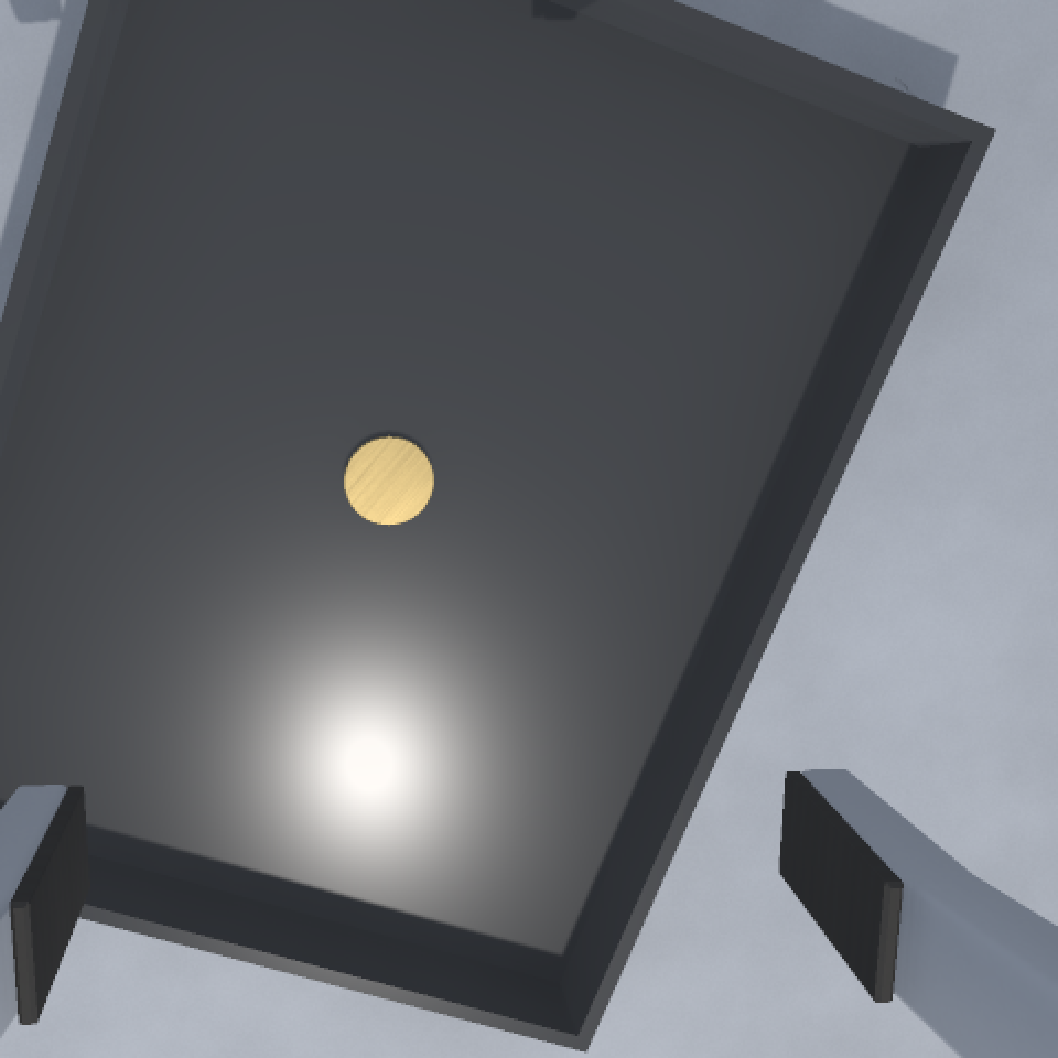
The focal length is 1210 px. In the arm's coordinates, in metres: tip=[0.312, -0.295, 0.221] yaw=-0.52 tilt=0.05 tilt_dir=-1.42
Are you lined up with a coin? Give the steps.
Coin: pixel (389, 479)
Where the gripper would land: (361, 510)
Error right in the image ≈ 0.007 m
Error up in the image ≈ 0.008 m
Image right, in the arm's axes = (cos(yaw), sin(yaw)) = (cos(-0.52), sin(-0.52)) = (0.868, -0.497)
Image up, in the arm's axes = (-sin(yaw), cos(yaw)) = (0.497, 0.868)
Move = error right * image right + error up * image up = 0.007 * (0.868, -0.497) + 0.008 * (0.497, 0.868) = (0.010, 0.003) m
New position = tip + move = (0.312, -0.295) + (0.010, 0.003) = (0.322, -0.292) m
Distance to move = sqrt(0.010^2 + 0.003^2) = 0.010 m
Lined up (within 0.02 m)? 0.010 < 0.02, so yes
